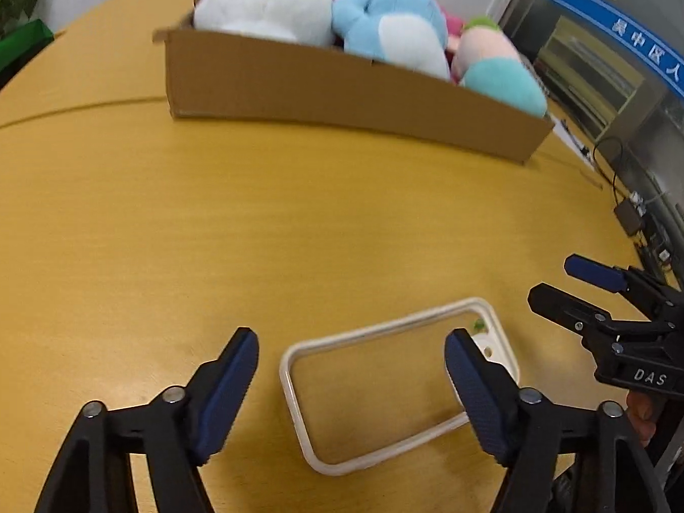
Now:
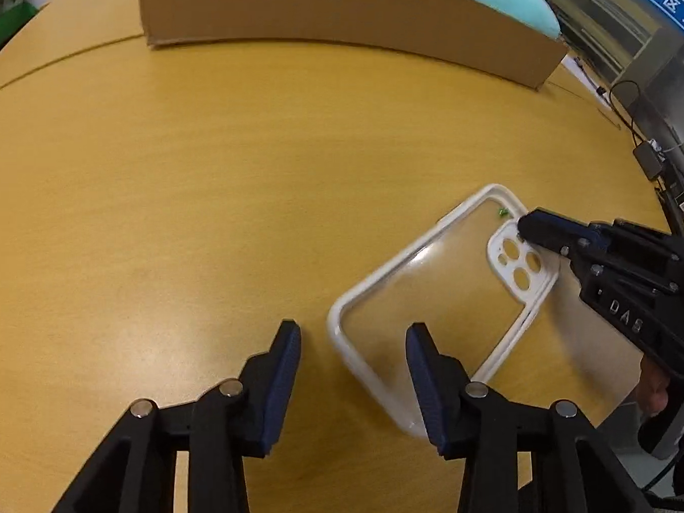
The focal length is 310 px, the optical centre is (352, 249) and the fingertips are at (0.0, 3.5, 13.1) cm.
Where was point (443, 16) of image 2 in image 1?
[442, 106]
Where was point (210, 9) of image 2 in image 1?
[232, 88]
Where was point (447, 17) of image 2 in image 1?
[445, 107]
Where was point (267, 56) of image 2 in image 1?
[281, 139]
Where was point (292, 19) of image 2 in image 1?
[305, 104]
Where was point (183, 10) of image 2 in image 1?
[207, 86]
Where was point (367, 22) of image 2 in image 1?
[372, 110]
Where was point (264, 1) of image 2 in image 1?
[281, 87]
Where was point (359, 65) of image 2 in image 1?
[363, 153]
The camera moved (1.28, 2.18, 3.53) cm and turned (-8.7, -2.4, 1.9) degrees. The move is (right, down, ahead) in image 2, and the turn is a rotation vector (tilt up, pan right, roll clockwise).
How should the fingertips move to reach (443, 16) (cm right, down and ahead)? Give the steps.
Match in image 1: (442, 106)
Lens distortion: too large to triangulate
Estimated depth ≈ 20.8 cm
Right of the camera ≈ 8.1 cm
Down from the camera ≈ -20.5 cm
From the fingertips = (right, down, depth) - fingertips = (8.1, -20.5, 20.8) - (0.0, 3.5, 13.1) = (8.1, -24.0, 7.7) cm
Would the fingertips close on that exact spot? no
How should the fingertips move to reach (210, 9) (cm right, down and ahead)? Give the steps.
Match in image 1: (232, 88)
Lens distortion: too large to triangulate
Estimated depth ≈ 16.5 cm
Right of the camera ≈ -10.8 cm
Down from the camera ≈ -18.3 cm
From the fingertips = (right, down, depth) - fingertips = (-10.8, -18.3, 16.5) - (0.0, 3.5, 13.1) = (-10.8, -21.8, 3.4) cm
Would the fingertips close on that exact spot? no
